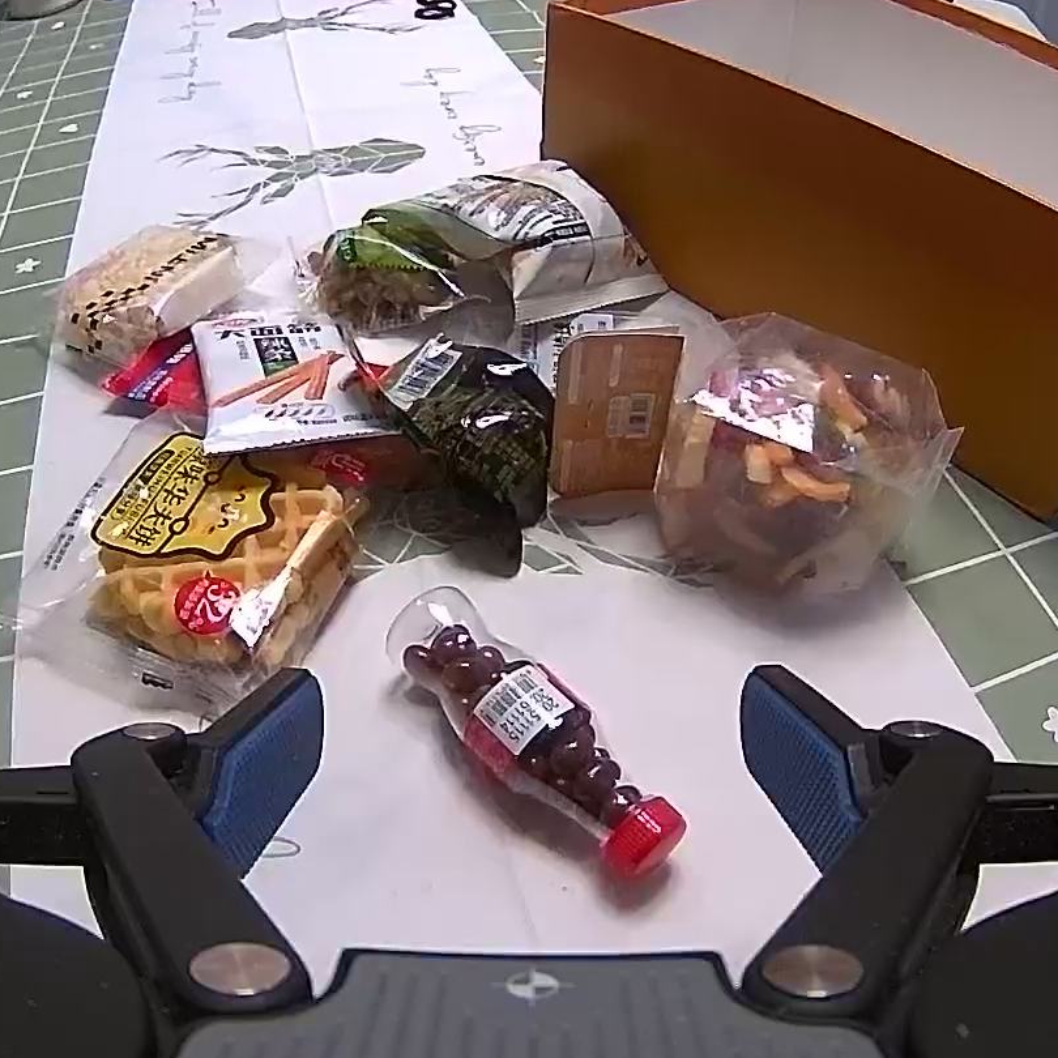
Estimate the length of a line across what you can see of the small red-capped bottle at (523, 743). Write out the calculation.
True size ≈ 3.0 cm
Edge pixels: (493, 775), (574, 693)
Size in the image = √((574 − 493)² + (775 − 693)²) = 115 px
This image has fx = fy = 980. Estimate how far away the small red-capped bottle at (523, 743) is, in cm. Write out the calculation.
Depth = focal length × true size / size in the image = 980 × 3.0 / 115 = 25.6 cm
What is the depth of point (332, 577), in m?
0.298
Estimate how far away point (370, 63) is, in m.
0.659
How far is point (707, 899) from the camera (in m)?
0.236
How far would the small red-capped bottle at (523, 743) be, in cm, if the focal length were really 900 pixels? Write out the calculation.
Depth = focal length × true size / size in the image = 900 × 3.0 / 115 = 23.5 cm
